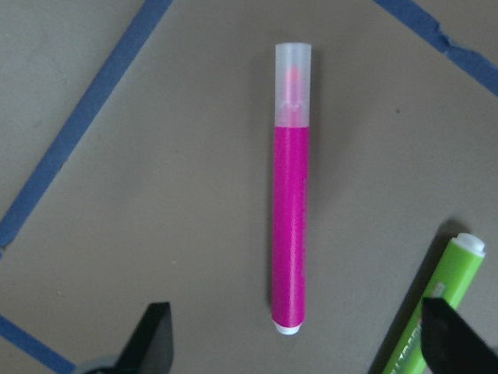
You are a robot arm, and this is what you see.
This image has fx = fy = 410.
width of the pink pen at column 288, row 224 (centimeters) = 1.6
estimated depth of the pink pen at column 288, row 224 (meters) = 0.186
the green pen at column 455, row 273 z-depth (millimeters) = 185
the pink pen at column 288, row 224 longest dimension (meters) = 0.134
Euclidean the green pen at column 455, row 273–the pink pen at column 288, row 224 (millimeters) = 78
